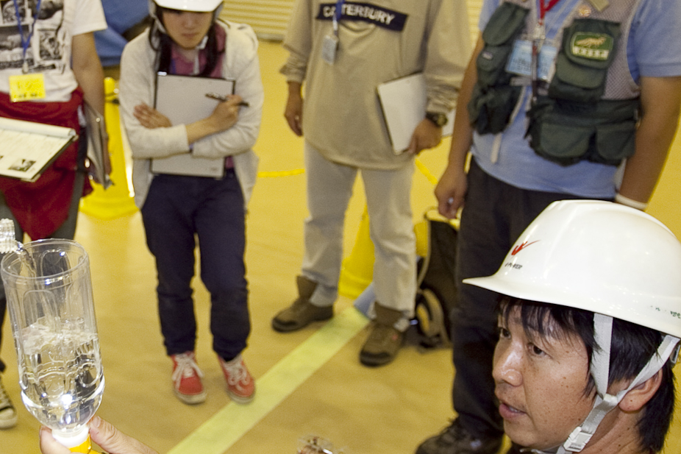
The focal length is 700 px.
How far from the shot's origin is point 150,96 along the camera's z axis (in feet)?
10.6

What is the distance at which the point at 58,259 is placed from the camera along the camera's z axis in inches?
46.2

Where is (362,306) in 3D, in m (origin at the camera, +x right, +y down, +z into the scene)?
(0.09, 0.47, 4.46)

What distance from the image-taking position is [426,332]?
169 inches

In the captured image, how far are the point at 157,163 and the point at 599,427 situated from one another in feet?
7.26

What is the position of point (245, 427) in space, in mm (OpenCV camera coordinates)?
(-471, 946, 3403)

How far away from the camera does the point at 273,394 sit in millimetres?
3675

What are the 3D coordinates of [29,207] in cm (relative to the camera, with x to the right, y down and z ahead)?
(-143, -8, 302)

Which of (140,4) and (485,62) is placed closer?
(485,62)

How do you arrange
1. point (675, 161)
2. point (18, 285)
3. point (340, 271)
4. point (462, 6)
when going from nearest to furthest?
point (18, 285) < point (462, 6) < point (340, 271) < point (675, 161)

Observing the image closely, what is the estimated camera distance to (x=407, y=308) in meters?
4.13

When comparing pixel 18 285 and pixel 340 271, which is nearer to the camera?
pixel 18 285

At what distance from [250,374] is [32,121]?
5.58 feet

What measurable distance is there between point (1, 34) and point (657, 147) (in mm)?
2720

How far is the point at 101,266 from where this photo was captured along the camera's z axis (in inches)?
183

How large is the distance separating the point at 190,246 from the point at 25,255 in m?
2.22

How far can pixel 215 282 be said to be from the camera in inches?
133

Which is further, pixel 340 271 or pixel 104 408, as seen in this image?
pixel 340 271

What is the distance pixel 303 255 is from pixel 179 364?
1684 millimetres

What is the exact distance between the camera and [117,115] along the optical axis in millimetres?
5978

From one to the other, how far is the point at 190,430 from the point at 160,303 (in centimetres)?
61

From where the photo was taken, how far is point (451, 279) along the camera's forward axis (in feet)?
14.0

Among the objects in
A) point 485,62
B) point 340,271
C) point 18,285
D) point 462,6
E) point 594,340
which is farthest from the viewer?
point 340,271
